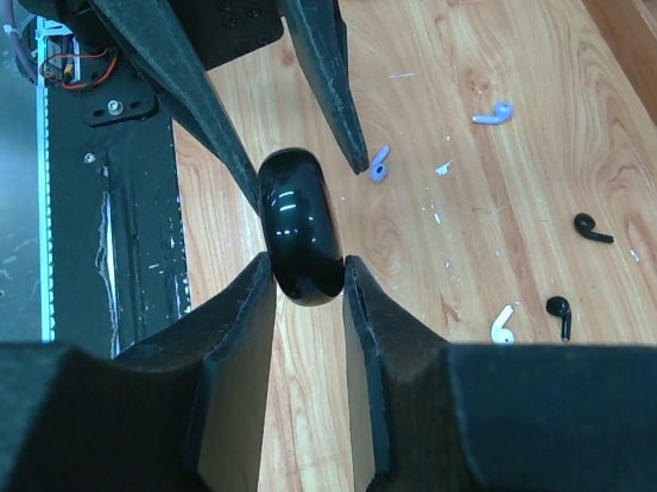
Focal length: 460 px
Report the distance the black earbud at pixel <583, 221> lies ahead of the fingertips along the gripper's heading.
5.5 inches
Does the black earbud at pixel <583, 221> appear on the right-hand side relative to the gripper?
yes
